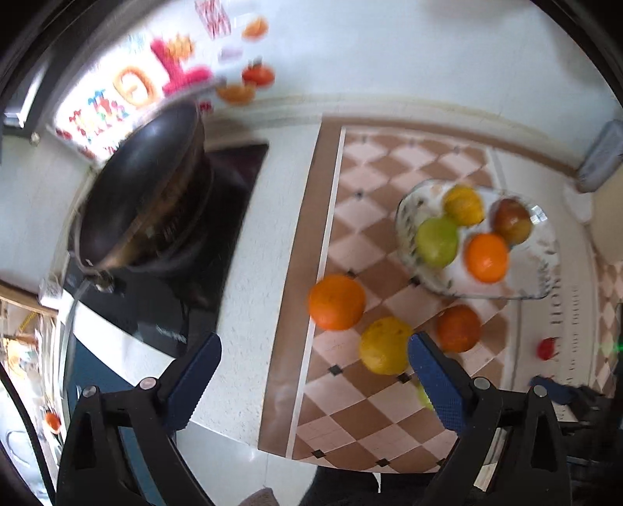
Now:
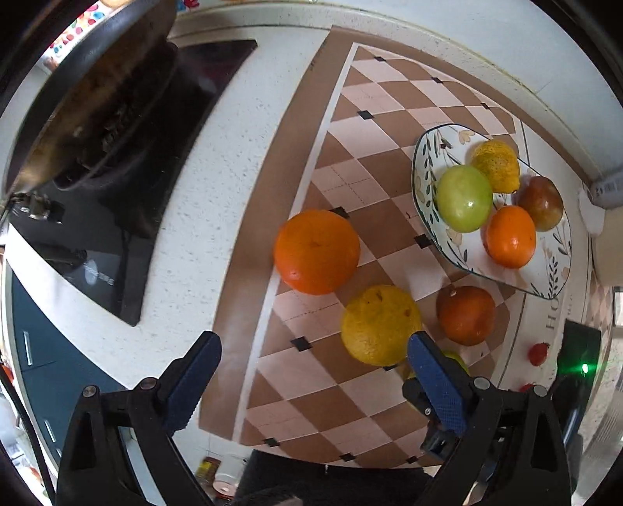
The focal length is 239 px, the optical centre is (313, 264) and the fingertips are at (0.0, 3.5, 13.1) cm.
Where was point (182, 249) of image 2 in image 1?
[241, 312]
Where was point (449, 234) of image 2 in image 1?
[435, 271]
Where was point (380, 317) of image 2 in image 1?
[381, 336]
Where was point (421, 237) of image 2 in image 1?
[413, 279]
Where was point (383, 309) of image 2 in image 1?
[382, 330]
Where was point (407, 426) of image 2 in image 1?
[430, 429]
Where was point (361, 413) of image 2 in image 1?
[388, 421]
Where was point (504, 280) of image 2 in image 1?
[488, 294]
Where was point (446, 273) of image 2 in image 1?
[438, 301]
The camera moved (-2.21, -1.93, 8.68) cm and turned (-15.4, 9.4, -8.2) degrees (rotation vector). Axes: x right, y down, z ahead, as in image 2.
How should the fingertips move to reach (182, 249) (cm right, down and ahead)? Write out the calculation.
Match in image 1: (241, 312)
Lens distortion: too large to triangulate
Estimated depth ≈ 20.9 cm
Right of the camera ≈ -12.9 cm
Down from the camera ≈ -1.5 cm
From the fingertips = (right, down, depth) - fingertips = (-12.9, -1.5, 20.9) - (0.0, 3.5, 13.1) = (-12.9, -5.0, 7.8) cm
Between the fingers? no
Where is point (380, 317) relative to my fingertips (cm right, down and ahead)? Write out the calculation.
Match in image 1: (381, 336)
Lens distortion: small
With the camera's turn undone = (381, 336) rotated by (15.4, -9.4, 8.2) degrees = (332, 274)
Parallax in x = 332 - 380 = -48 px
Pixels from centre = 332 - 313 = 19 px
Depth = (focal length * move right - pixels from centre * move ahead) / parallax = (239 * (-2.21) - 19 * 8.68) / (-48) = (-528.19 - 164.92) / (-48) = -693.11 / (-48) = 14.4 cm
Right of the camera ≈ 4.2 cm
Down from the camera ≈ 3.4 cm
From the fingertips = (right, down, depth) - fingertips = (4.2, 3.4, 14.4) - (0.0, 3.5, 13.1) = (4.2, -0.1, 1.3) cm
Between the fingers? maybe
